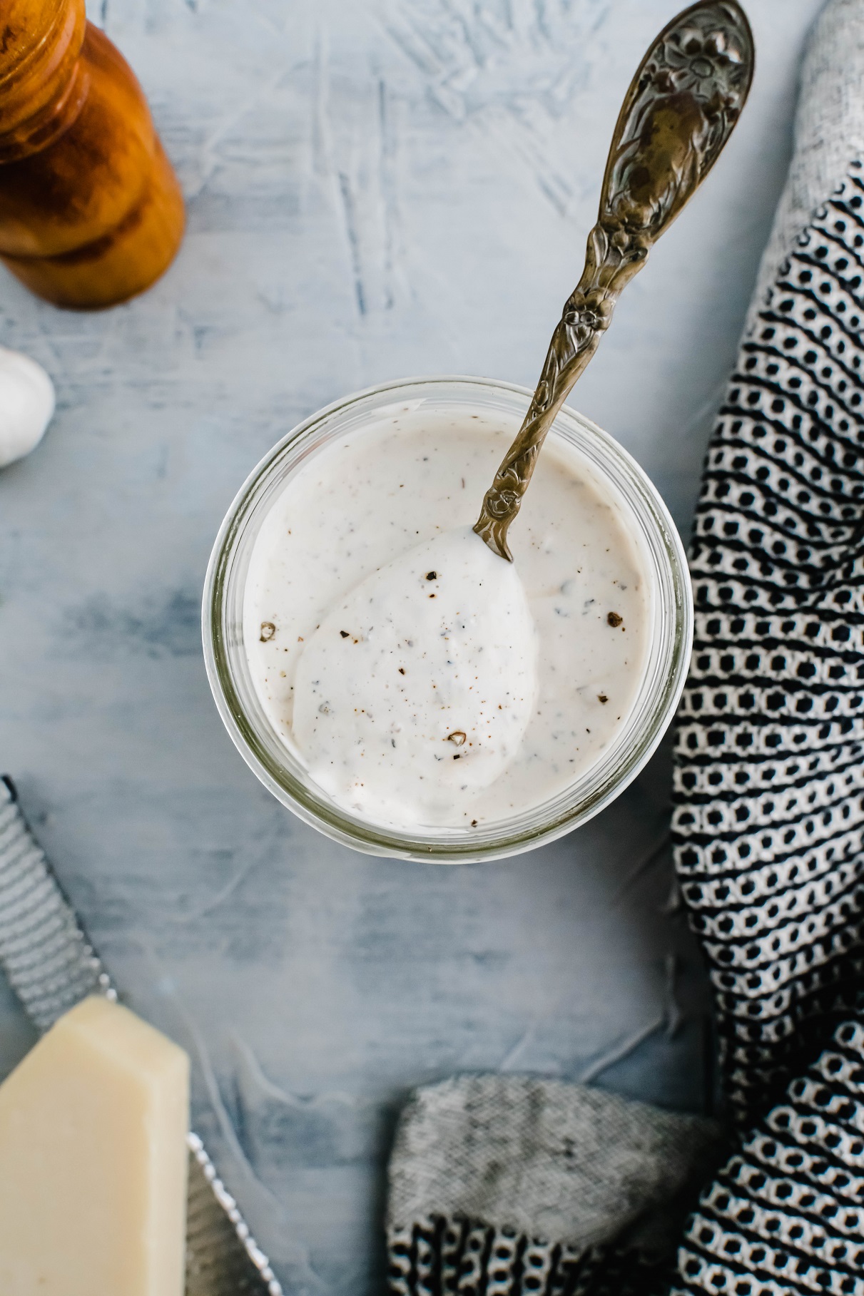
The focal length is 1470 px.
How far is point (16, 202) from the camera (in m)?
0.27
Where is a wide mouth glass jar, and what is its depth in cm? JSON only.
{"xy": [584, 786], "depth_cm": 26.5}
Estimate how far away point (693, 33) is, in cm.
20.8
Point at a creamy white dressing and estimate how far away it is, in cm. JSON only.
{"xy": [442, 625], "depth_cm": 24.7}
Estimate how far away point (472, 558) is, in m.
0.25
